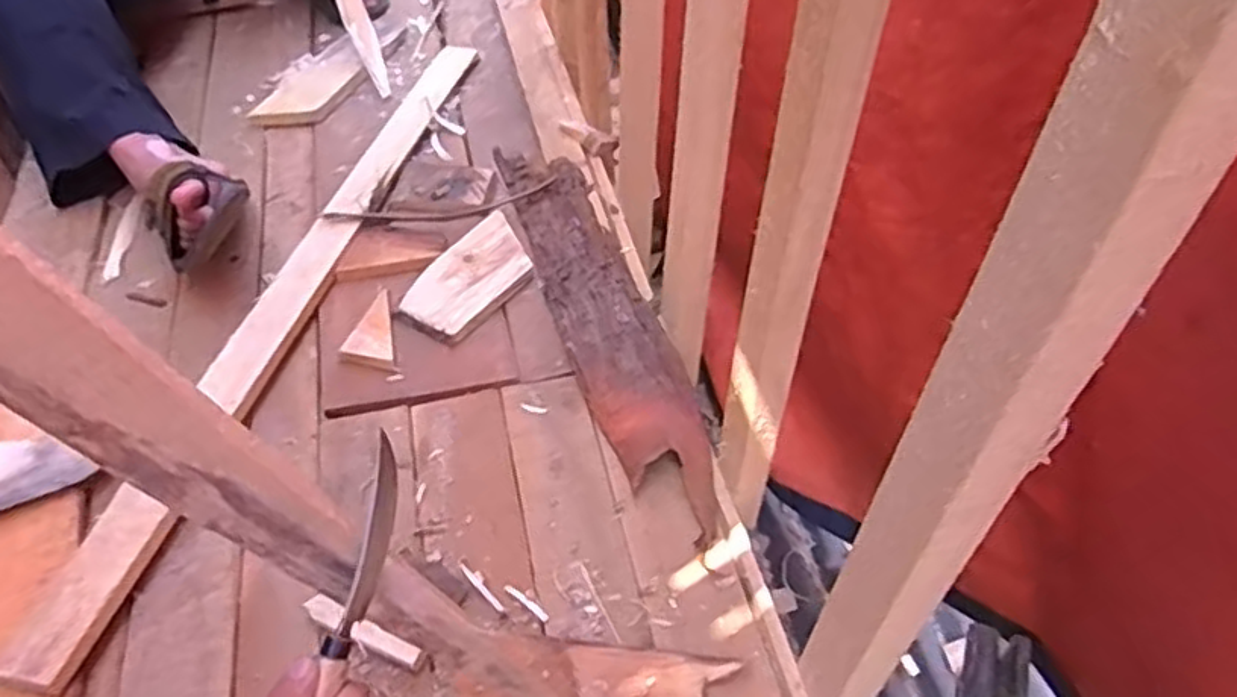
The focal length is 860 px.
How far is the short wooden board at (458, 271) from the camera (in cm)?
95.9
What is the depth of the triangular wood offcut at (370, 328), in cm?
90.2
